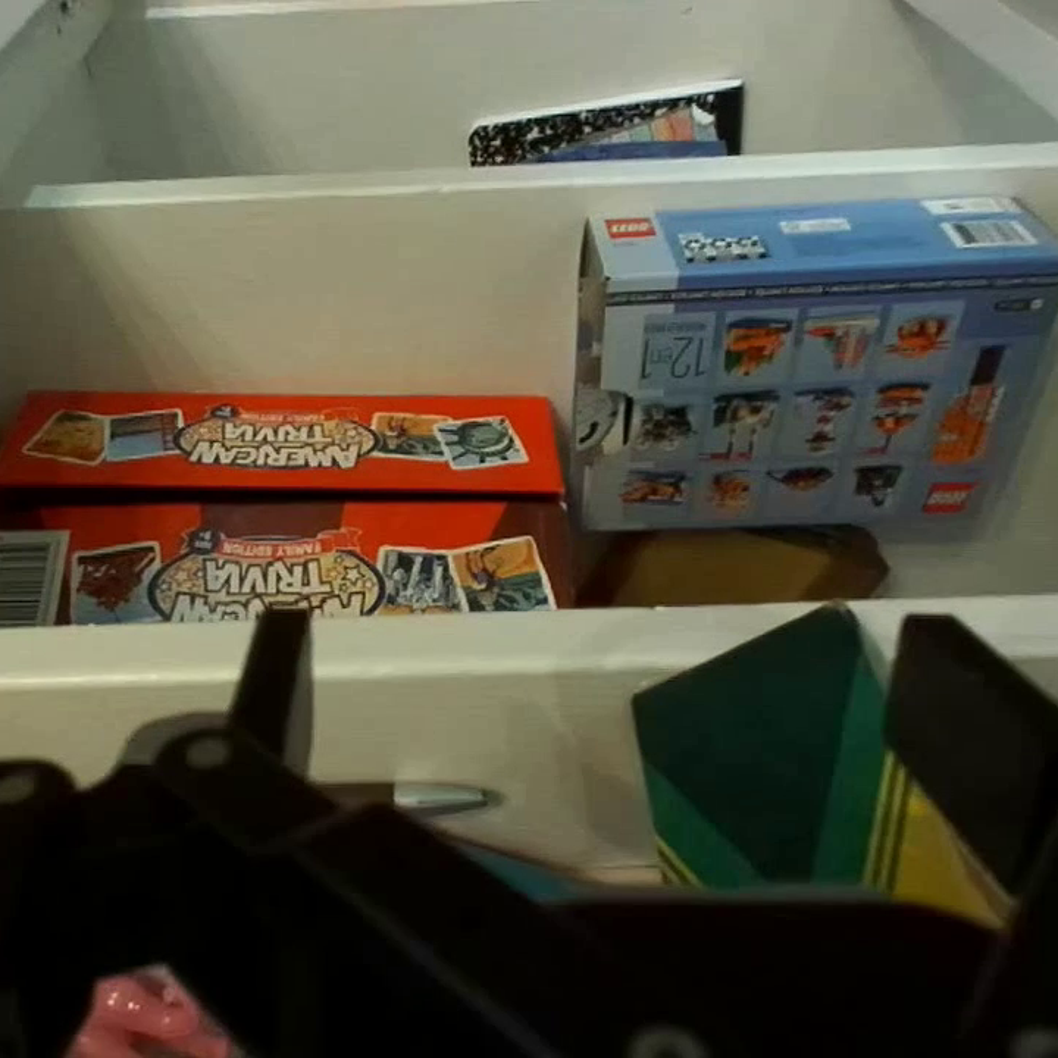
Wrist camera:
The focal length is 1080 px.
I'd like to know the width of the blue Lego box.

I'd put it at 7.8 inches.

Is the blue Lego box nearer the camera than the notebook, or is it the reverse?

The closer one is the blue Lego box.

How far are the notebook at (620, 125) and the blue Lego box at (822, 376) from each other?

13.2 inches

